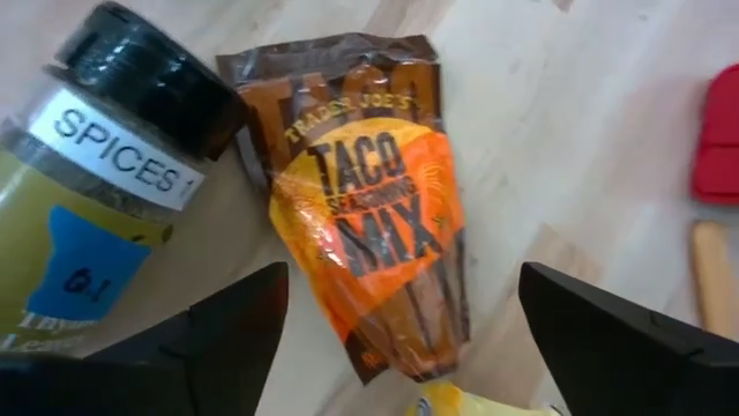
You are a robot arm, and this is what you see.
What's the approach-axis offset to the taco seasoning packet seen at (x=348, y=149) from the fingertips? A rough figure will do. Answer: 3 cm
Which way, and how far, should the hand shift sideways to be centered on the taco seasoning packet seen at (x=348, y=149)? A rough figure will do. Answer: 2 cm to the left
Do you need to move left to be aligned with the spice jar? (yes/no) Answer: yes
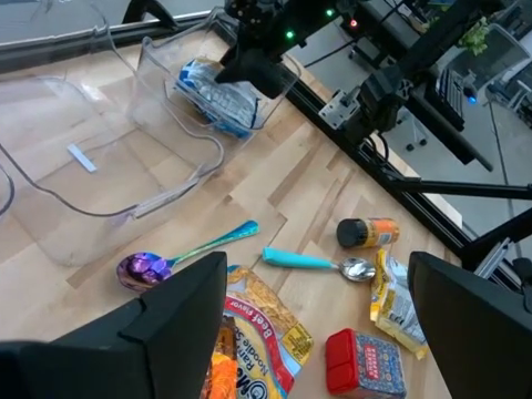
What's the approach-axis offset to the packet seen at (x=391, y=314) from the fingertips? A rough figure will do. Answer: 31 cm
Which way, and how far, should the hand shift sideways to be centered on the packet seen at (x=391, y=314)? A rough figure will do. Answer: 13 cm to the right
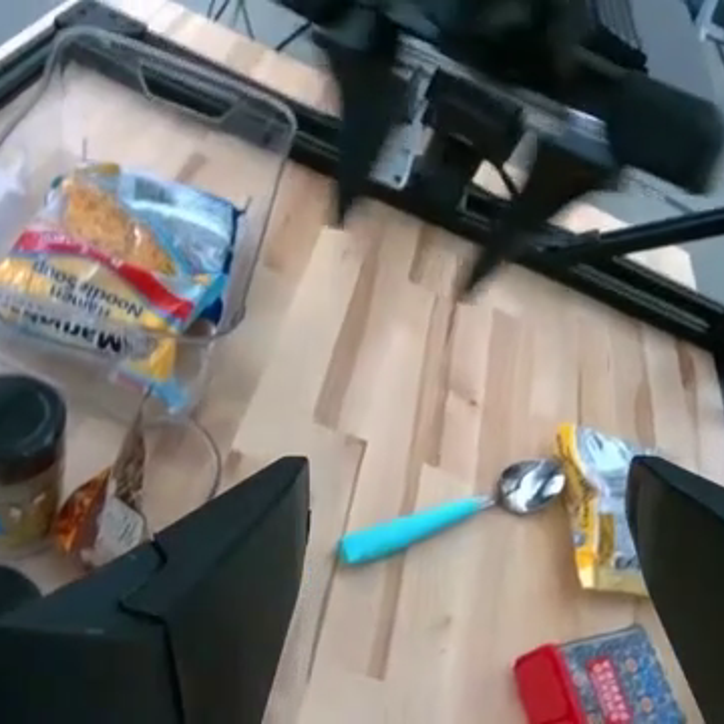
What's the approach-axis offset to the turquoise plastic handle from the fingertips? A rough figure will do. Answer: 25 cm
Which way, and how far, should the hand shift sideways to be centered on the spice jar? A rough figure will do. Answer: 18 cm to the left
